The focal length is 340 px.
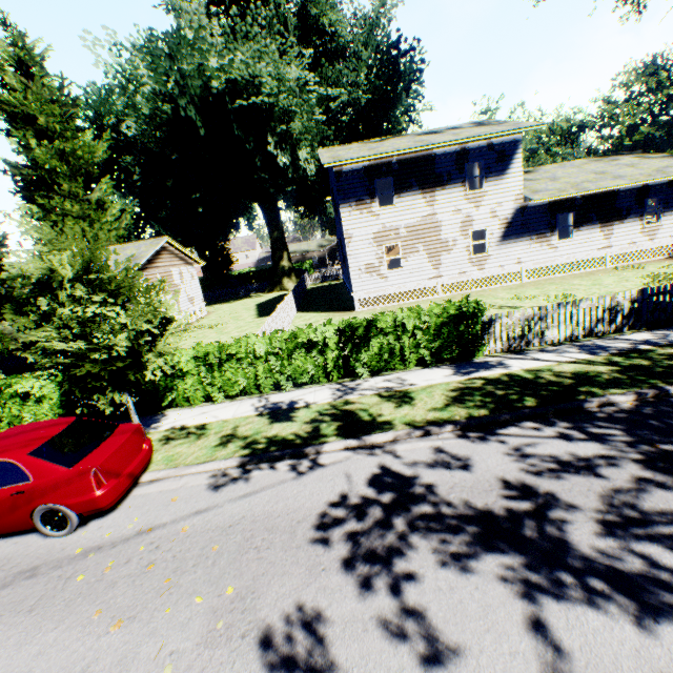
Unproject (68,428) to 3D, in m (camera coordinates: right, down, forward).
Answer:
(-5.21, 1.79, 6.55)

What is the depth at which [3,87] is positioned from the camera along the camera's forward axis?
2314 centimetres

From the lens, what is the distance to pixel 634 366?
8.01 metres

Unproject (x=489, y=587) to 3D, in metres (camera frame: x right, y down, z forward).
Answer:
(1.76, 2.89, 3.87)

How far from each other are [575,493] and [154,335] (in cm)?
851

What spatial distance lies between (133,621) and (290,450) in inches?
137

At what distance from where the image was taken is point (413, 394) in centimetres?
854

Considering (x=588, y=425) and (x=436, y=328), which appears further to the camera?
(x=436, y=328)

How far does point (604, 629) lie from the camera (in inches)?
130

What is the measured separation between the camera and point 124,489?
20.5 feet

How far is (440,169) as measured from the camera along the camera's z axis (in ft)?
60.2

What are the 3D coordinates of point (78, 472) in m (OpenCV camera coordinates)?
(-4.40, 2.32, 5.74)

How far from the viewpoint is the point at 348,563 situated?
4473mm

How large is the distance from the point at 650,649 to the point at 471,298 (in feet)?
55.6

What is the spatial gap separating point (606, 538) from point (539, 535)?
74cm

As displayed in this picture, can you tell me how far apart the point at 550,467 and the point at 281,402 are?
6.45 m

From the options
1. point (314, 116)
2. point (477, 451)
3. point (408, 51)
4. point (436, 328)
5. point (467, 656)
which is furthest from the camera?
point (314, 116)

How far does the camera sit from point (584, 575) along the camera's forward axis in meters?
3.82

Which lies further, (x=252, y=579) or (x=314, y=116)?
(x=314, y=116)

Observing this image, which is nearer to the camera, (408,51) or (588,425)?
(588,425)

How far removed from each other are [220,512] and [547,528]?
5014 mm

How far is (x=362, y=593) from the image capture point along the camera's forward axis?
4051 millimetres

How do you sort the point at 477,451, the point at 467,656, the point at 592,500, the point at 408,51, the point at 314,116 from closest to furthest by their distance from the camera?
the point at 467,656 < the point at 592,500 < the point at 477,451 < the point at 408,51 < the point at 314,116
